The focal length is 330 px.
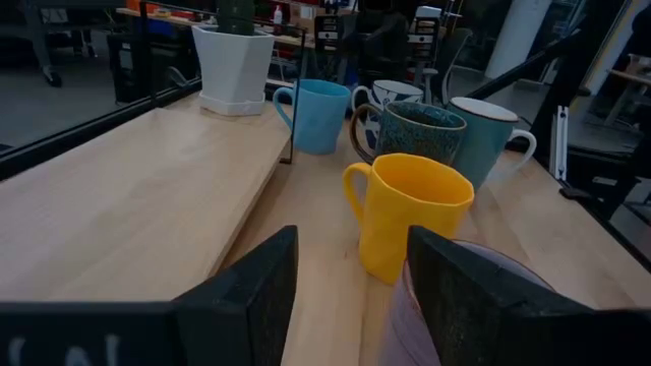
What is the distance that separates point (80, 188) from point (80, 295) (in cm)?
13.1

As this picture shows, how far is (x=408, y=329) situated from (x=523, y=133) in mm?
411

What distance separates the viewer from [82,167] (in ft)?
1.00

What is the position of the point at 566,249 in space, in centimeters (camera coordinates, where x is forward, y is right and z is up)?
(40.3, 29.4, -7.8)

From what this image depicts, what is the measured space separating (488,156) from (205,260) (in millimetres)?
394

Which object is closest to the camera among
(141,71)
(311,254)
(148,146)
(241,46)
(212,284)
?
(212,284)

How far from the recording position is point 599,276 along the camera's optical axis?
0.37m

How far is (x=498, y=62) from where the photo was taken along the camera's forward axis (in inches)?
156.91

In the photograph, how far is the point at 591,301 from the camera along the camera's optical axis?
0.33 m

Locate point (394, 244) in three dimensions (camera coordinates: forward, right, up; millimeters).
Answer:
(279, 56, -49)

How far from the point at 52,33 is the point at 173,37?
141.1cm

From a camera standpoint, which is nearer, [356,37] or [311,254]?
[311,254]

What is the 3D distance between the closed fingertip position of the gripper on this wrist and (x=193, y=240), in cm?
16.9

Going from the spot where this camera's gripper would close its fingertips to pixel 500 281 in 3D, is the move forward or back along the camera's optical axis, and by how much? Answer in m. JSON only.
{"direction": "back", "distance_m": 0.041}

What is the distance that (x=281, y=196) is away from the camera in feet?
1.30

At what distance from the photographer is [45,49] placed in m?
2.90

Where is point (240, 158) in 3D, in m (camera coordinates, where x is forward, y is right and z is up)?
(0.368, -0.097, 0.031)

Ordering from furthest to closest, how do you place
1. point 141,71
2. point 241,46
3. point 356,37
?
1. point 141,71
2. point 241,46
3. point 356,37

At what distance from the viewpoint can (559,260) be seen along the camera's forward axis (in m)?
0.38

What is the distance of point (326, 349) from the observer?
23.4cm

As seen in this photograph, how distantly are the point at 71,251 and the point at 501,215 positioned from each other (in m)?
0.47

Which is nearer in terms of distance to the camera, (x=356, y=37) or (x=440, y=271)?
(x=440, y=271)

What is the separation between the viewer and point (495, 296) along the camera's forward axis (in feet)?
0.20

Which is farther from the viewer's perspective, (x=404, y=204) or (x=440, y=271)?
(x=404, y=204)

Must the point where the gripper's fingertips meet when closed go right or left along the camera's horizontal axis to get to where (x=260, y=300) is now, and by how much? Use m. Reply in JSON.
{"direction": "left", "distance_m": 0.023}

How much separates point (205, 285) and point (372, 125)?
0.51 m

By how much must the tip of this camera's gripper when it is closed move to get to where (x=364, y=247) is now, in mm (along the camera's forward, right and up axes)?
(200, 24, -39)
